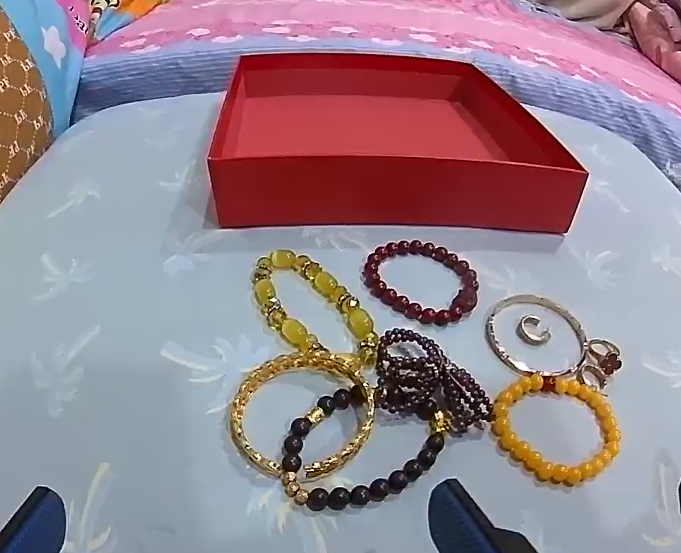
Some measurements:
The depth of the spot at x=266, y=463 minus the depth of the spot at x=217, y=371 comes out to -3.5 cm.
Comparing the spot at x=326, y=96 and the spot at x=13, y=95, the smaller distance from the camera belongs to the spot at x=13, y=95.
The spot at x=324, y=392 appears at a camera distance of 20.1 cm.
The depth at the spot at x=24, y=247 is 26.9 cm.
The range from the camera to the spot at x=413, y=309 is 23.5 cm.
